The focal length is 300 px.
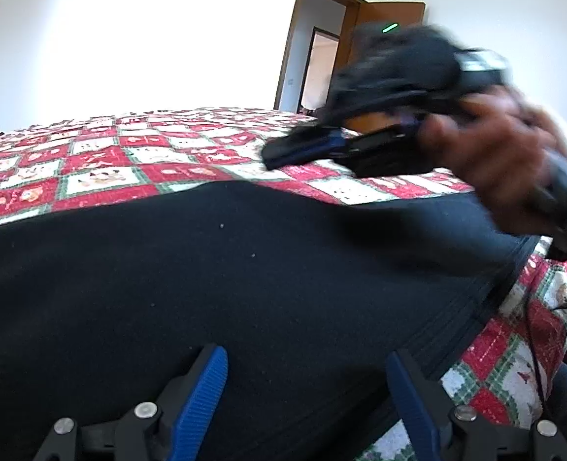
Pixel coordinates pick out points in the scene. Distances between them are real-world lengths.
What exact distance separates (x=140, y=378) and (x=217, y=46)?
2.629m

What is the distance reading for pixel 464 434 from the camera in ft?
0.176

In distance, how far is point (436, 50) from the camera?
137 millimetres

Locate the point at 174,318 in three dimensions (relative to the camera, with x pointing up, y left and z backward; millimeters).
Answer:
(-33, 43, -108)

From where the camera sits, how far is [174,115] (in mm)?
1017

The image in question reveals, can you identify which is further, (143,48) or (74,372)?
(143,48)

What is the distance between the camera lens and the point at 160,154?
0.416m

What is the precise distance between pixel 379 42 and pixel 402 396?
180 mm

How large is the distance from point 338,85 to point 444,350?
16.0 cm

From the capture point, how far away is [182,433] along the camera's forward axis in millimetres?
62

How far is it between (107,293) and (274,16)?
9.486 ft

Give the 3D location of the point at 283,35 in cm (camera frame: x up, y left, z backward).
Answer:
(181.7, 3.4, -236.8)

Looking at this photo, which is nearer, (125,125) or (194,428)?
(194,428)

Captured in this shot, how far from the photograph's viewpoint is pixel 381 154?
0.657ft

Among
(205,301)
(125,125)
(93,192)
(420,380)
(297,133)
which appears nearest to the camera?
(420,380)

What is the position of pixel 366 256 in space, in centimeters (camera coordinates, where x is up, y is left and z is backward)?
(-1.6, -5.2, -18.4)

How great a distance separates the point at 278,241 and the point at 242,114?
1207mm

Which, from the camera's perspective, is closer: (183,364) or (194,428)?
(194,428)

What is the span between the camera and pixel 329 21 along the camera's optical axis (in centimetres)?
401.0

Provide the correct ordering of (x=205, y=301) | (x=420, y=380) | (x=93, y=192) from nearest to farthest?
(x=420, y=380) < (x=205, y=301) < (x=93, y=192)

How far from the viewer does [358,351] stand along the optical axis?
0.119 m

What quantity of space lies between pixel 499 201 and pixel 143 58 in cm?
245.1

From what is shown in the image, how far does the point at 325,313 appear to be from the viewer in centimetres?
13.3
